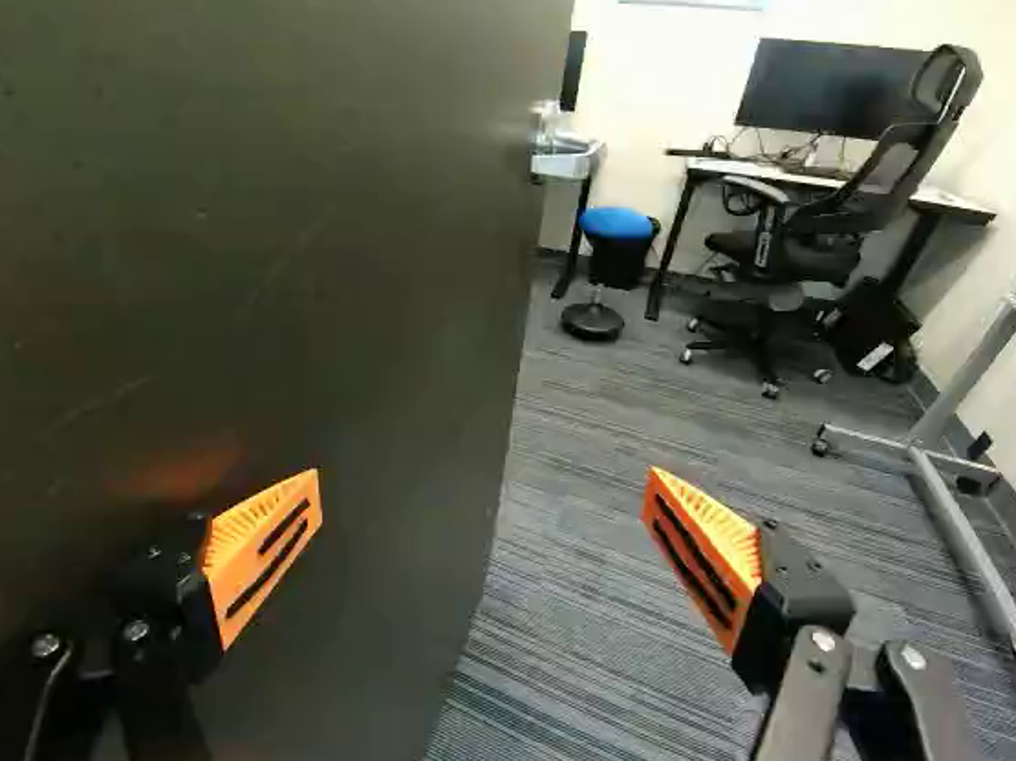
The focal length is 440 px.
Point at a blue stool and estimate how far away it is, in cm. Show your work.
Pixel: (619, 233)
Endpoints: (578, 337), (625, 208)
Apparent size = √((625 − 578)² + (337 − 208)²) = 137 px
True size ≈ 60.9 cm
Depth = focal length × true size ÷ apparent size = 440 × 60.9 ÷ 137 = 195.6 cm
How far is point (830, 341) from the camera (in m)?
2.30
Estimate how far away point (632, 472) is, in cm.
144.7
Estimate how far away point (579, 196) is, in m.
2.56
